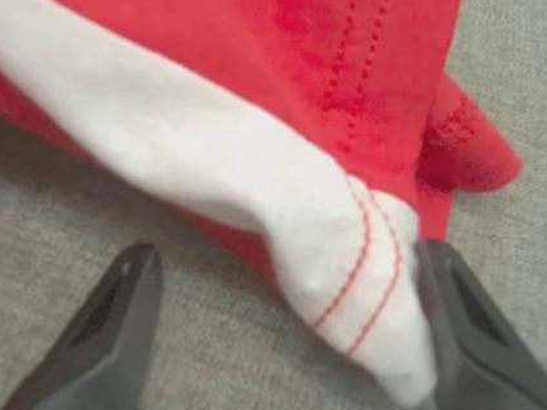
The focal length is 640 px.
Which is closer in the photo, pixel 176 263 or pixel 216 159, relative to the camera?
pixel 216 159

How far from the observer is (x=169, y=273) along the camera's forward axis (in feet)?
0.35

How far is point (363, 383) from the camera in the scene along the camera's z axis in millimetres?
103

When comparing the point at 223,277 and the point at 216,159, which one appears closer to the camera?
the point at 216,159

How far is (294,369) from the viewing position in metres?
0.10

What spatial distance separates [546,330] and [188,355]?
6.6 cm

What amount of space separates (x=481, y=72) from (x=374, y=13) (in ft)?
0.20

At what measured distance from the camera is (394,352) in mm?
87

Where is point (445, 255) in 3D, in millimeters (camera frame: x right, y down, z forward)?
(26, 8, 98)

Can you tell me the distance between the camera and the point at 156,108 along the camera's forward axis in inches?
3.33

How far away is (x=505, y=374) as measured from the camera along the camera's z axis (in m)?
0.08

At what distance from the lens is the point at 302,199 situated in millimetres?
85

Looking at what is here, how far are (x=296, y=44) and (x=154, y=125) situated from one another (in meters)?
0.03

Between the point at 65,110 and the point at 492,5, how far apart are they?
139mm

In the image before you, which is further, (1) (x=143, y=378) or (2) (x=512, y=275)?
(2) (x=512, y=275)

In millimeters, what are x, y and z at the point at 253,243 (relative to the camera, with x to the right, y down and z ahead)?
(-3, 6, 99)

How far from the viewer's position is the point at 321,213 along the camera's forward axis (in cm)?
8.6

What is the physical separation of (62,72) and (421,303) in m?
0.06

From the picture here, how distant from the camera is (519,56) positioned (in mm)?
167

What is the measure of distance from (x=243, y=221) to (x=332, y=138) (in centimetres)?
2.5

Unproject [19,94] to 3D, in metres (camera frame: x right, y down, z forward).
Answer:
(-0.035, -0.015, 0.087)
